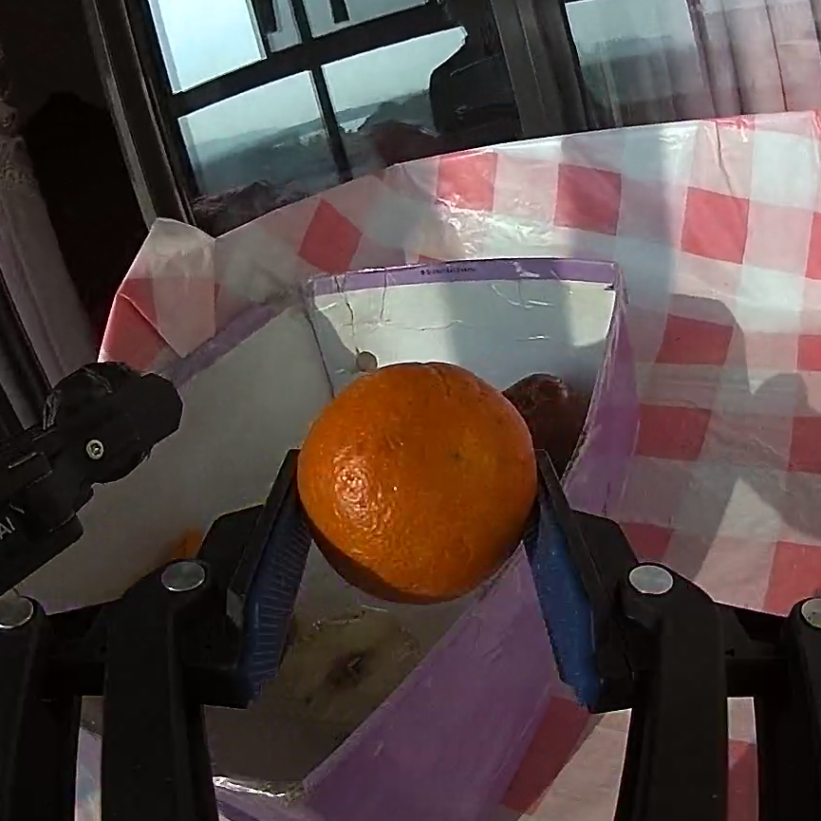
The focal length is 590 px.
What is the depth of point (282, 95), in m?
0.70
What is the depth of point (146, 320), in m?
0.34
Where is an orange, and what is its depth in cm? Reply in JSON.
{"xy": [416, 470], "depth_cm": 9.6}
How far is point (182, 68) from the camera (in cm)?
70.3
